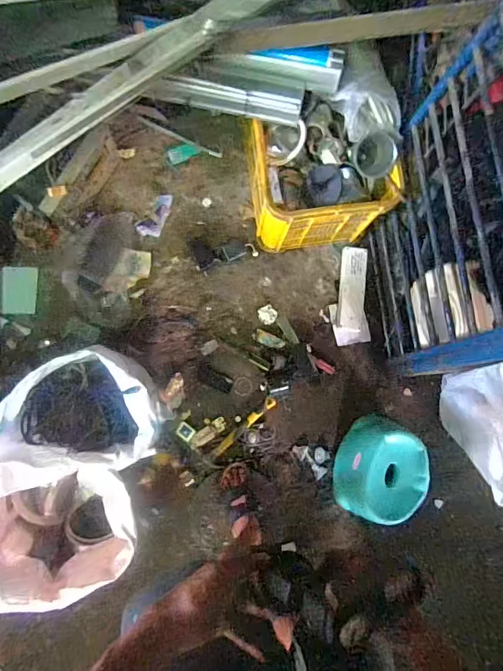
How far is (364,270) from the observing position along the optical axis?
4.317ft

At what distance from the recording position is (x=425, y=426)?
51.93 inches

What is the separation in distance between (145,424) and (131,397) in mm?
64

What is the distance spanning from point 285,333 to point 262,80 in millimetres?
682

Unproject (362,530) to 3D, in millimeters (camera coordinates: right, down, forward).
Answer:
(343, 604, 1298)

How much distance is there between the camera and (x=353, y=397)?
1323 mm

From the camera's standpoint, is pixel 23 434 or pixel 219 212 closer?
pixel 23 434

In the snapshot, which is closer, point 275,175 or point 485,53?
point 485,53

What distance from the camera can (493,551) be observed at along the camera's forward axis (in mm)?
1266

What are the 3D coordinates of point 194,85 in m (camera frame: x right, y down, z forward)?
(-0.132, -0.577, 0.969)

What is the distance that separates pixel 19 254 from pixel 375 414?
118.4 centimetres

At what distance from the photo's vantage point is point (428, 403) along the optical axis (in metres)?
1.323

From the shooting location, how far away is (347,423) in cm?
132.0

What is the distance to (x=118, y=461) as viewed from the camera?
900 millimetres

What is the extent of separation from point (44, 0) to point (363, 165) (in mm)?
849

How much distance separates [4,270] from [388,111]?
1.135 m

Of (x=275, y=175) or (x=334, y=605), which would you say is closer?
(x=275, y=175)

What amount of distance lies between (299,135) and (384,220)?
1.179ft

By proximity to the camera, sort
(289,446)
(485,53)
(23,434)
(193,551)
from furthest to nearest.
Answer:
(289,446), (193,551), (23,434), (485,53)

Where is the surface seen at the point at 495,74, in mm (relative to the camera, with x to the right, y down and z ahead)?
(468, -501, 803)

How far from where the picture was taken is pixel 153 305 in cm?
128.2

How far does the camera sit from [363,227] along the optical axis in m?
1.234

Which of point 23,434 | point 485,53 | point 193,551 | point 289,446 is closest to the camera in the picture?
point 485,53
